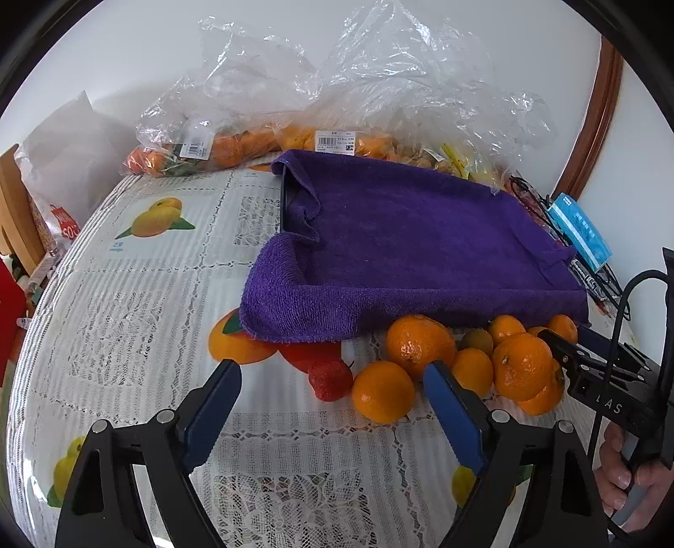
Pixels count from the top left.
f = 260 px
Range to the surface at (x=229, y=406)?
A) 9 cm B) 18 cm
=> A
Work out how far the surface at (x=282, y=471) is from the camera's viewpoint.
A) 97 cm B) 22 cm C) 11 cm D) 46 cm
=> C
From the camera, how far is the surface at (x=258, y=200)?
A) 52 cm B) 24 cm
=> B
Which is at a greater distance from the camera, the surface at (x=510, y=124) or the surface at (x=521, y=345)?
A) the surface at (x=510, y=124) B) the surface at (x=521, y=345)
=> A
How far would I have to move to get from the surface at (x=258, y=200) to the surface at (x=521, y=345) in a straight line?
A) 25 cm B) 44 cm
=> A
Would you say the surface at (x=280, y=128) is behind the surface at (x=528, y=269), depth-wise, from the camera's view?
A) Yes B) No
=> A
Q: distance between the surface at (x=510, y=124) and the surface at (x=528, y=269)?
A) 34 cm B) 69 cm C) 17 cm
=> C
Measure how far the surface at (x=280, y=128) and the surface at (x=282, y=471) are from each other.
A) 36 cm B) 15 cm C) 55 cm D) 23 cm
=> A
